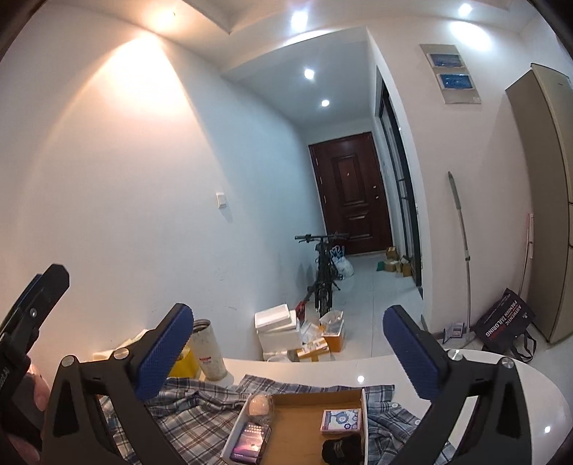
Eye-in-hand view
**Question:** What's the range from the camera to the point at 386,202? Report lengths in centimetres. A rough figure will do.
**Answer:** Around 371 centimeters.

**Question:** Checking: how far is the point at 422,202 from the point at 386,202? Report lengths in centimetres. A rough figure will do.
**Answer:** Approximately 263 centimeters.

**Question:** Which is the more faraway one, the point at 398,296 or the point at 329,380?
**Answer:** The point at 398,296 lies farther out.

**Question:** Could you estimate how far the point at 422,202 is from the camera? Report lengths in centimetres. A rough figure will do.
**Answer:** The camera is 127 centimeters from the point at 422,202.

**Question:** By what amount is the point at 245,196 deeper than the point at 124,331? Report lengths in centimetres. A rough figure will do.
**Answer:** About 106 centimeters further away.

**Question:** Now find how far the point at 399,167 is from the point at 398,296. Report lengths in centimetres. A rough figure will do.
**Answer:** 148 centimeters

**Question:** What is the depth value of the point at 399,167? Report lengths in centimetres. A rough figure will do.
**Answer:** The depth is 235 centimeters.

